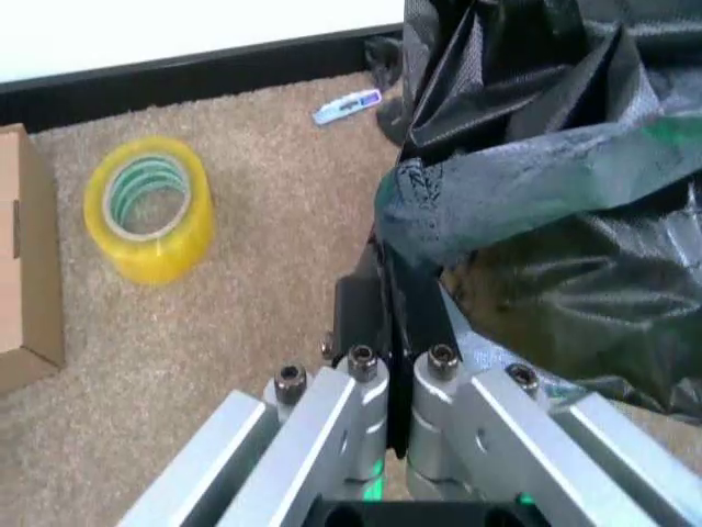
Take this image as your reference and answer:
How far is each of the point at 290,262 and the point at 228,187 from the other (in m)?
0.108

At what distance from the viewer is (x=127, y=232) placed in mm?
391

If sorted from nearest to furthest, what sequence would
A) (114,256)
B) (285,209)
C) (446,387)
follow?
(446,387), (114,256), (285,209)

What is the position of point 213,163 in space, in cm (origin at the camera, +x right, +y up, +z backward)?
(-17.3, 9.7, -44.6)

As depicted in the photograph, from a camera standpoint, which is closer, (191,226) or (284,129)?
(191,226)

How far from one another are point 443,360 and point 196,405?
323mm

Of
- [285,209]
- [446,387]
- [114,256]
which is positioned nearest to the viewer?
[446,387]

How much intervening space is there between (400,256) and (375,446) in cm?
5.4

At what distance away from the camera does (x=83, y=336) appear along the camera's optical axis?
0.353 metres

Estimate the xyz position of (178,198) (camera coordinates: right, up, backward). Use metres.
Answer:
(-0.201, 0.059, -0.411)

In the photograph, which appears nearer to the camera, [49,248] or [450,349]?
[450,349]

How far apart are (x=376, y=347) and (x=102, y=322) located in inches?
14.58

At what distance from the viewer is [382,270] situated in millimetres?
127

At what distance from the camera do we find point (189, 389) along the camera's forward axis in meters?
0.353

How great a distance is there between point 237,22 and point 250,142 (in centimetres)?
10.7

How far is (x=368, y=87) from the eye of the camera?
1.764 feet

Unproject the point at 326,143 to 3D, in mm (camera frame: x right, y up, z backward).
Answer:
(-34, 126, -487)

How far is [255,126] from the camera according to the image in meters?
0.476

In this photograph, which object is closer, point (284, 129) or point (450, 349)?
point (450, 349)

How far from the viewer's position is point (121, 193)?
1.262 ft

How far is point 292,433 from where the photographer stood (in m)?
0.070

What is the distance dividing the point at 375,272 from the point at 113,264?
35.0 centimetres

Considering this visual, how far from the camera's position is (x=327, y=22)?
0.476 m
